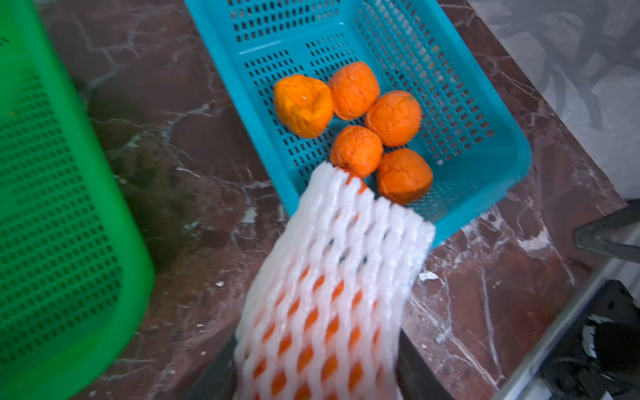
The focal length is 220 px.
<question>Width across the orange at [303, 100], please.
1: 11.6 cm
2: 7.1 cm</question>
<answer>2: 7.1 cm</answer>
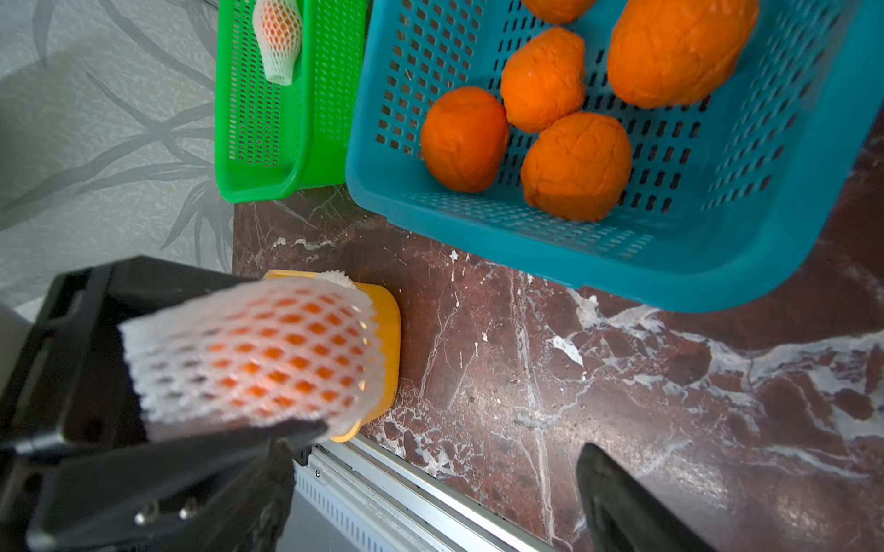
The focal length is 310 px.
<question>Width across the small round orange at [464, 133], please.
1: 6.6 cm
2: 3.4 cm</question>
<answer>1: 6.6 cm</answer>
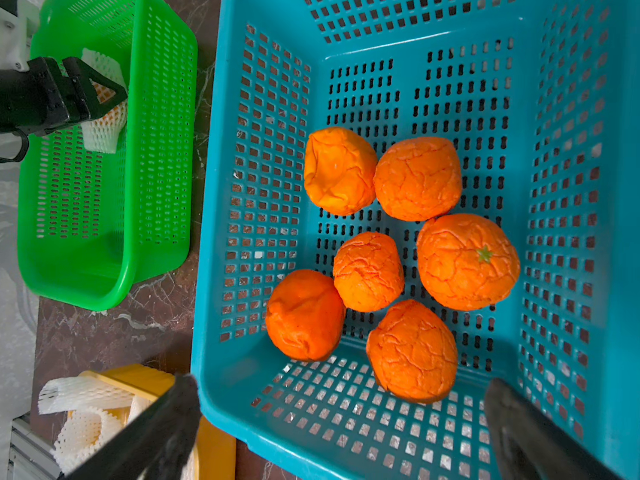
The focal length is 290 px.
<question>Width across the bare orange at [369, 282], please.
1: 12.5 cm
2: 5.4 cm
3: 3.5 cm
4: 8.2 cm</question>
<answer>2: 5.4 cm</answer>
